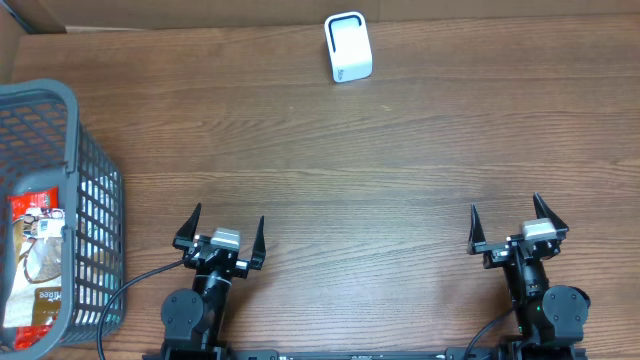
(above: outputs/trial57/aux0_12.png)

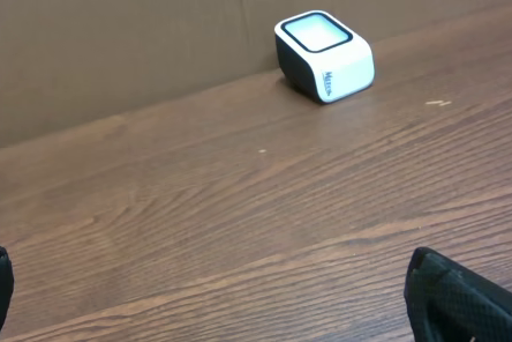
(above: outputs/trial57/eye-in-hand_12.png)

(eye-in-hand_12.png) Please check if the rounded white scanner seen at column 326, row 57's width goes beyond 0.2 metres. no
